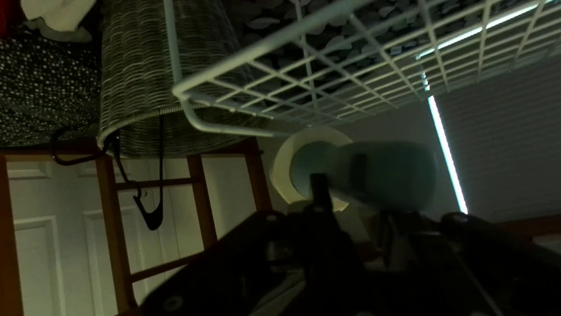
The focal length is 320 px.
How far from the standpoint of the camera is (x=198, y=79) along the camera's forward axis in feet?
0.58

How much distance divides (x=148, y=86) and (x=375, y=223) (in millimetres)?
414

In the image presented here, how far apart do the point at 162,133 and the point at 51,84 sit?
0.681ft

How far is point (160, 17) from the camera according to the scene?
50.1 cm

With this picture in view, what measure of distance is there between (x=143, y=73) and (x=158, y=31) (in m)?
0.08

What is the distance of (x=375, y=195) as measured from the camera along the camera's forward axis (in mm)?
128

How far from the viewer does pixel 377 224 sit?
0.14 metres

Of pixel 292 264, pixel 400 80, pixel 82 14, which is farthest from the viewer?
pixel 82 14

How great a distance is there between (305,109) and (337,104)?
0.107 ft

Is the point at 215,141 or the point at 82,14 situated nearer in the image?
the point at 82,14

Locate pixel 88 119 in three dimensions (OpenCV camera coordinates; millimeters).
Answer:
(-442, -92, 732)

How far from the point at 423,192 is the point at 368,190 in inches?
0.80

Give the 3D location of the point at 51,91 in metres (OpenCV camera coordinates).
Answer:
(-0.416, -0.122, 0.579)

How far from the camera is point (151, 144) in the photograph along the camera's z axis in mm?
690

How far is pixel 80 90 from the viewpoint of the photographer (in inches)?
23.70

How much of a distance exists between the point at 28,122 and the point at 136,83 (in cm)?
37.4

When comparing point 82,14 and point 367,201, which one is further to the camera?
point 82,14

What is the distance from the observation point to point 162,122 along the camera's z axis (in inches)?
27.08

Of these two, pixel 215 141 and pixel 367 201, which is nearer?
pixel 367 201

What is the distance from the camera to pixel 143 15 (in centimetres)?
50.5

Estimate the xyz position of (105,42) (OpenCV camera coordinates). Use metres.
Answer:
(-0.288, -0.190, 0.524)

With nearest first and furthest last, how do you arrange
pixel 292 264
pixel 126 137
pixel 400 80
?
pixel 292 264
pixel 400 80
pixel 126 137

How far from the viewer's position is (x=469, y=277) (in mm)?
82
